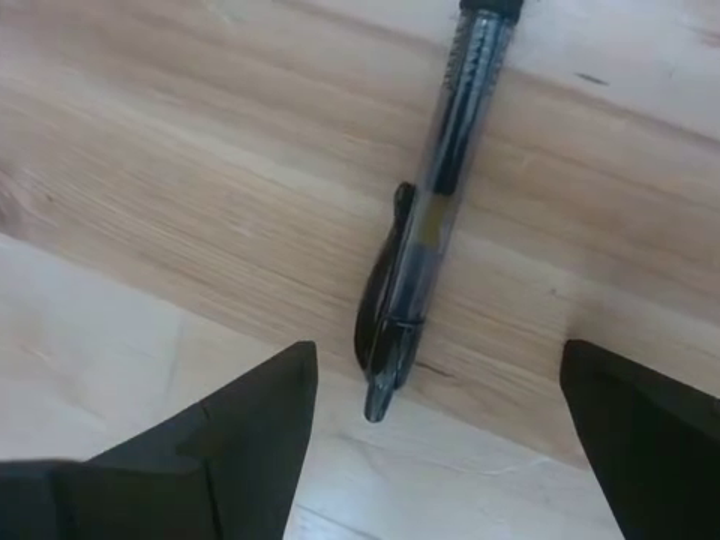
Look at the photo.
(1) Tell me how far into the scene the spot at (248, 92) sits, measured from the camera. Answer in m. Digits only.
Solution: 0.099
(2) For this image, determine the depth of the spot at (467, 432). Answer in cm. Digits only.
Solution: 10.6
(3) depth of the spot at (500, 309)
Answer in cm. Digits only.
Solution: 9.7
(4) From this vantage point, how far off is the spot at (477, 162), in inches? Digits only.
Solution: 3.6
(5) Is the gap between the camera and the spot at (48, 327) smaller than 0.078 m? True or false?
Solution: false
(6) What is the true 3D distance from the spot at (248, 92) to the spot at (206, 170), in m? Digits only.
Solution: 0.019
